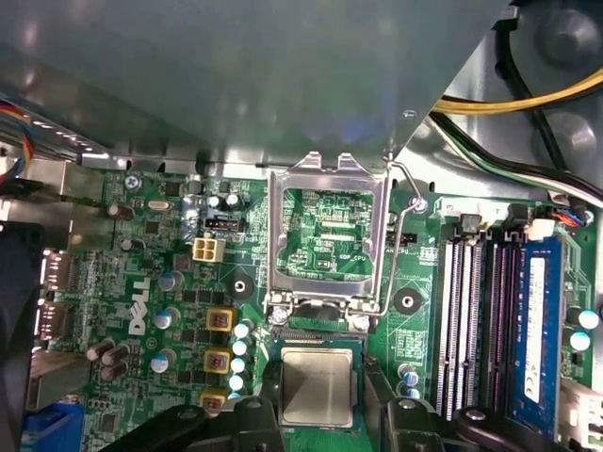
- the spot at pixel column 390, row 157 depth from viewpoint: 14 cm
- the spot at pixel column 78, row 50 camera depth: 8 cm
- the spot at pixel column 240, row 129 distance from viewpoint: 13 cm
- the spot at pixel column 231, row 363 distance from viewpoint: 16 cm
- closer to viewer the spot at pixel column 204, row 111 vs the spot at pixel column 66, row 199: the spot at pixel column 204, row 111
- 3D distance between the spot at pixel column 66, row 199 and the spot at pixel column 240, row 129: 8 cm
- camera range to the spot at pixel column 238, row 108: 11 cm
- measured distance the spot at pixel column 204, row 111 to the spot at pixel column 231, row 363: 10 cm
